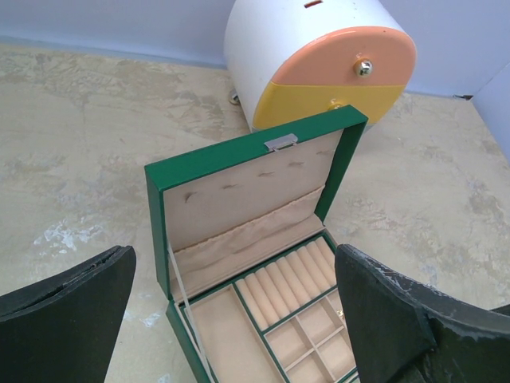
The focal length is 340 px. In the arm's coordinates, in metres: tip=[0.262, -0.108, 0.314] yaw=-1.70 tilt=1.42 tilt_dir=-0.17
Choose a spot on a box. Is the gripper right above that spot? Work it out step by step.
Box: at (242, 193)
Where the gripper would land: (172, 357)
Error right in the image ≈ 0.039 m
Error up in the image ≈ 0.128 m
Image right, in the arm's axes = (cos(yaw), sin(yaw)) = (cos(-1.70), sin(-1.70)) = (-0.129, -0.992)
Image up, in the arm's axes = (-sin(yaw), cos(yaw)) = (0.992, -0.129)
Move = error right × image right + error up × image up = 0.039 × (-0.129, -0.992) + 0.128 × (0.992, -0.129) = (0.122, -0.055) m
Goal = tip + move = (0.262, -0.108) + (0.122, -0.055) = (0.384, -0.163) m
Distance to move = √(0.122² + (-0.055)²) = 0.134 m
Lined up (within 0.02 m)? 0.134 ≥ 0.02, so no
